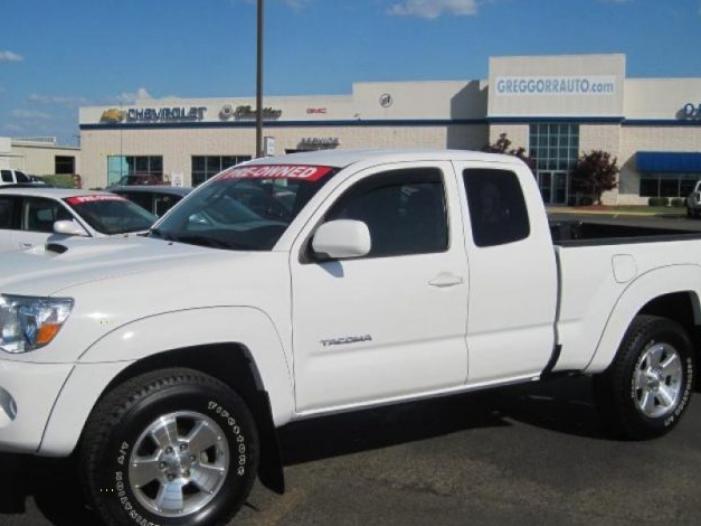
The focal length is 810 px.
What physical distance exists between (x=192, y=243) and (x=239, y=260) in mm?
581

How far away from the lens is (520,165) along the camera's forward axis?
5188 millimetres

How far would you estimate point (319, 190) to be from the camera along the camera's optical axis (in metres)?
4.40

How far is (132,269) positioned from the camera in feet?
12.6

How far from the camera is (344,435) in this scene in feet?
18.3

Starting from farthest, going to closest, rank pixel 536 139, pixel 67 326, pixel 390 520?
pixel 536 139
pixel 390 520
pixel 67 326

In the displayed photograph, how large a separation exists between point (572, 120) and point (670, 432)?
1892 inches

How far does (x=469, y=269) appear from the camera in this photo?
4.65 meters

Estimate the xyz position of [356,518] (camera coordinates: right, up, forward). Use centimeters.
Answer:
(3, -133, 420)

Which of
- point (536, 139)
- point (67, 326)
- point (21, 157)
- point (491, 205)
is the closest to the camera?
point (67, 326)

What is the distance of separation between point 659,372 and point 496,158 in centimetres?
194

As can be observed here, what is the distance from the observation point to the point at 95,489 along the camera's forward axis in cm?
354

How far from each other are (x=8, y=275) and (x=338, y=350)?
168cm

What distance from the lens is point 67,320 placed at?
11.5 feet

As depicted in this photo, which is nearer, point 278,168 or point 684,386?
point 278,168

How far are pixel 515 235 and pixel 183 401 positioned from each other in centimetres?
230

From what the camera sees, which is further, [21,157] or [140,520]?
[21,157]

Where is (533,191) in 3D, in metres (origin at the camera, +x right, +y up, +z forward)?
(1.16, 0.45, 5.16)

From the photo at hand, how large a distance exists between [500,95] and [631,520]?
49.1 metres

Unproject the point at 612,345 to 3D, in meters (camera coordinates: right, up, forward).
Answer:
(1.71, -0.54, 5.34)

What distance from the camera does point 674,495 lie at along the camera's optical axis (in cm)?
466

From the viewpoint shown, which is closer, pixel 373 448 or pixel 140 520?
pixel 140 520

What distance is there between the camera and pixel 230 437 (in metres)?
3.88
